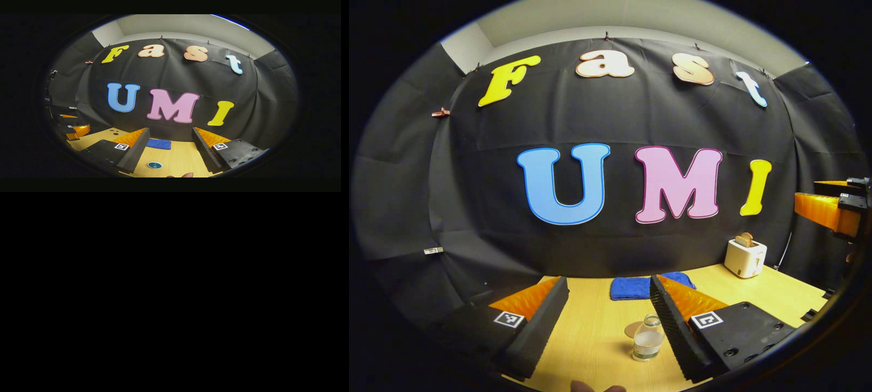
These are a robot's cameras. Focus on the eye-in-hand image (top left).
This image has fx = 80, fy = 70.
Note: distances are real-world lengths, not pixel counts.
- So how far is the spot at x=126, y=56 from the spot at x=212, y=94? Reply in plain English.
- The Euclidean distance from the spot at x=126, y=56 to the spot at x=212, y=94 measures 84.8 cm.
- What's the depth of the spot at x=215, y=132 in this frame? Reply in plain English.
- Judging by eye, the spot at x=215, y=132 is 61.8 cm from the camera.
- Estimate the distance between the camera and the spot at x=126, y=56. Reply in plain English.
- The z-distance from the camera to the spot at x=126, y=56 is 53.7 cm.
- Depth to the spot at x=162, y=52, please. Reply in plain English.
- The distance between the camera and the spot at x=162, y=52 comes out to 54.2 cm.
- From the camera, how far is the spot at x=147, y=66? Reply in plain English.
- The camera sees the spot at x=147, y=66 at a depth of 55.2 cm.
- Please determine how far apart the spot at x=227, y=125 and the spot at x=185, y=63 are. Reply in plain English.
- A string stretched from the spot at x=227, y=125 to the spot at x=185, y=63 would measure 73.8 cm.
